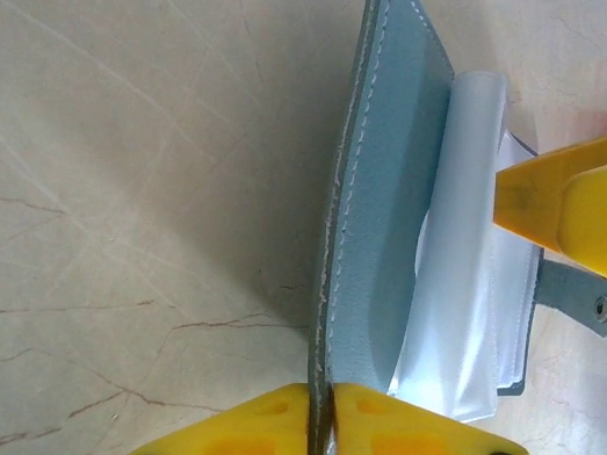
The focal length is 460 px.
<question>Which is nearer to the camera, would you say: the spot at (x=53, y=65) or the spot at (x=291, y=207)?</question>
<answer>spot at (x=53, y=65)</answer>
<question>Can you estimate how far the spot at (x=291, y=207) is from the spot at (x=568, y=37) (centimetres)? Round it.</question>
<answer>19</answer>
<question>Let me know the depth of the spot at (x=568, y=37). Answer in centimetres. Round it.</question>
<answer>22</answer>
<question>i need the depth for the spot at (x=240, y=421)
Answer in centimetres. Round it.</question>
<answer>7</answer>
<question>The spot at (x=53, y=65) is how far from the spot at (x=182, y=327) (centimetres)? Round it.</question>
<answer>5</answer>
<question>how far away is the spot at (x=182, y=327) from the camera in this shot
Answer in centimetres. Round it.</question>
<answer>10</answer>
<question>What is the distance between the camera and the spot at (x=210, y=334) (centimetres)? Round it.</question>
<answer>10</answer>
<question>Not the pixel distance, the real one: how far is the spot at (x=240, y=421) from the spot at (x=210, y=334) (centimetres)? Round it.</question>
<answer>3</answer>
